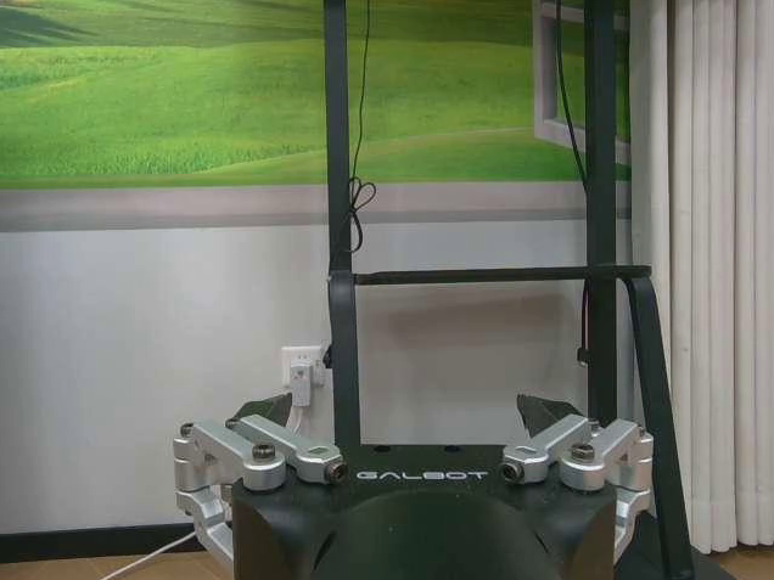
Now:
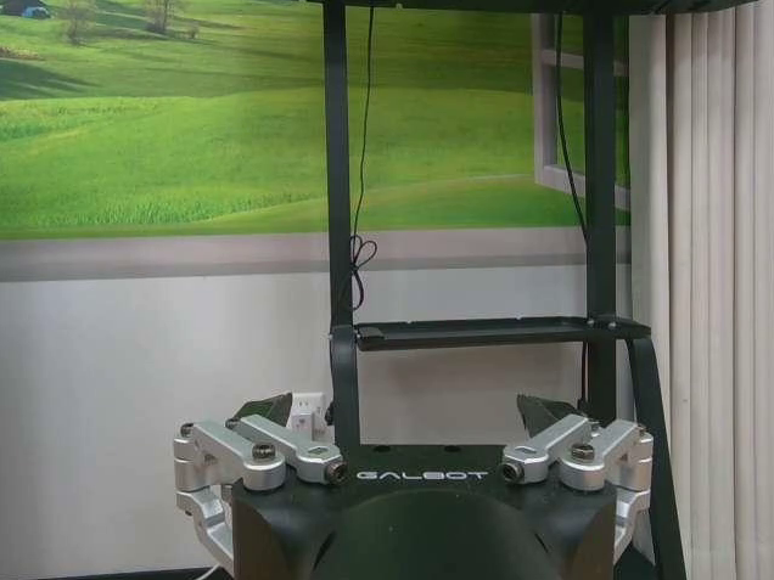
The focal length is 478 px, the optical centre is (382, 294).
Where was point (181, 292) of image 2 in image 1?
[179, 243]
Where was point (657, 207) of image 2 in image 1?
[658, 155]
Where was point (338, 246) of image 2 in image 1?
[337, 187]
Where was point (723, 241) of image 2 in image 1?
[724, 190]
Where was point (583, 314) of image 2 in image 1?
[584, 263]
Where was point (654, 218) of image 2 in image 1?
[654, 166]
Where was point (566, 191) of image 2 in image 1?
[566, 145]
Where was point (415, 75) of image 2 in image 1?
[415, 28]
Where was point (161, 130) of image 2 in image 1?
[159, 80]
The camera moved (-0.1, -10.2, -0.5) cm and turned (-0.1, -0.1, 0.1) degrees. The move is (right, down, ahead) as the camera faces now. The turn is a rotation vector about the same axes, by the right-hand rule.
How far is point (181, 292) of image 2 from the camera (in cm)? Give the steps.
Match in image 1: (179, 243)
Lens distortion: small
Corrected for the turn = (179, 243) rotated by (0.1, 0.1, -0.1) degrees = (180, 243)
Parallax in y = 243 − 292 = -49 px
Pixels from centre = 243 − 294 = -51 px
Depth = (focal length × move down − pixels from centre × move ahead) ÷ parallax = (478 × (-10.2) − (-51) × (-0.5)) ÷ (-49) = (-4875.6 − 25.5) ÷ (-49) = -4901.1 ÷ (-49) = 100.0 cm
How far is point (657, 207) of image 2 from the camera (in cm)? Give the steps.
Match in image 1: (658, 155)
Lens distortion: small
Corrected for the turn = (658, 155) rotated by (0.1, 0.1, -0.1) degrees = (659, 153)
Parallax in y = 153 − 207 = -54 px
Pixels from centre = 153 − 294 = -141 px
Depth = (focal length × move down − pixels from centre × move ahead) ÷ parallax = (478 × (-10.2) − (-141) × (-0.5)) ÷ (-54) = (-4875.6 − 70.5) ÷ (-54) = -4946.1 ÷ (-54) = 91.6 cm
